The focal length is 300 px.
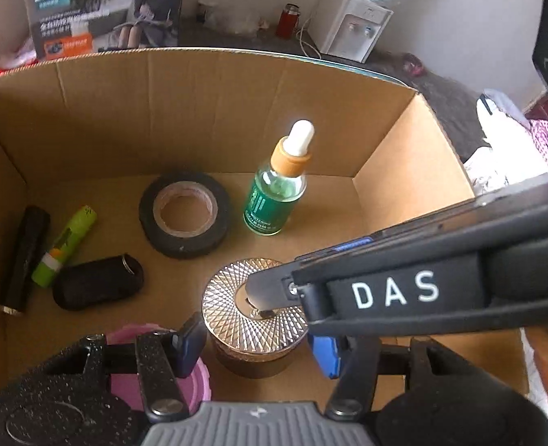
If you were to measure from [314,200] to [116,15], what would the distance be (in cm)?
79.9

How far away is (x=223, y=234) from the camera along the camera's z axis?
0.203 meters

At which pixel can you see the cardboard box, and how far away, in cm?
[190,88], 16.9 cm

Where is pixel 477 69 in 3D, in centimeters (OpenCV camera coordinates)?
(143.3, -110.7, 159.0)

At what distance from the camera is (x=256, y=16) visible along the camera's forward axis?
1226 mm

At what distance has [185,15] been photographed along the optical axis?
1181 millimetres

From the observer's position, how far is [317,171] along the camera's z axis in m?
0.260

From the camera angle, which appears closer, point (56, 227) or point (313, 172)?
point (56, 227)

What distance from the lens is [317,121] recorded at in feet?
0.694

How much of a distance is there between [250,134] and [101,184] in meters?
0.121

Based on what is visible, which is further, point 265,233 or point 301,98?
point 265,233

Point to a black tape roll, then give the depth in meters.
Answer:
[186, 218], 0.208 meters

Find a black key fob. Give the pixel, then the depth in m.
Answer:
(98, 283), 0.166 m

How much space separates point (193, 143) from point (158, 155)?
28 millimetres

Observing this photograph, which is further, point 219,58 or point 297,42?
point 297,42

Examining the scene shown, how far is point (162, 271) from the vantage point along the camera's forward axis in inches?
7.54

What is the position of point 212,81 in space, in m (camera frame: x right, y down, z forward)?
(-0.036, -0.086, 0.168)

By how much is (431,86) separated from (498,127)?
1.387 m

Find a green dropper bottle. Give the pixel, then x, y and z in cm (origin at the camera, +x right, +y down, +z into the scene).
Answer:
[279,190], at (0.3, -2.0, 18.1)

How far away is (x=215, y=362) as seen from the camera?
17.2cm

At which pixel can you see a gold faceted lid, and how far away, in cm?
(251, 320), 12.3 cm

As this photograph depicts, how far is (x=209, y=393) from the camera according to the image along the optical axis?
14.6cm

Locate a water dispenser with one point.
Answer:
(352, 27)
